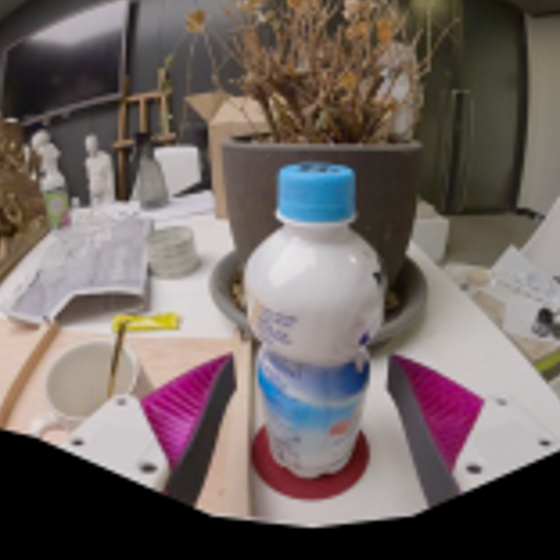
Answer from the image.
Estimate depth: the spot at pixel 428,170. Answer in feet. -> 8.7 ft.
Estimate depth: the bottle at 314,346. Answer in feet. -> 0.4 ft.
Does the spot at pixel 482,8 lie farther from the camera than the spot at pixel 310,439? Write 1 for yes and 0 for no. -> 1
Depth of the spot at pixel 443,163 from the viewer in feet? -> 8.6 ft.
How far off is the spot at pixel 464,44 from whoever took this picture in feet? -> 6.5 ft.
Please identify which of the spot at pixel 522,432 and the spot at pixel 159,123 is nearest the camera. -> The spot at pixel 522,432.
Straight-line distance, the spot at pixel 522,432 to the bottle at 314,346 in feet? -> 0.3 ft.
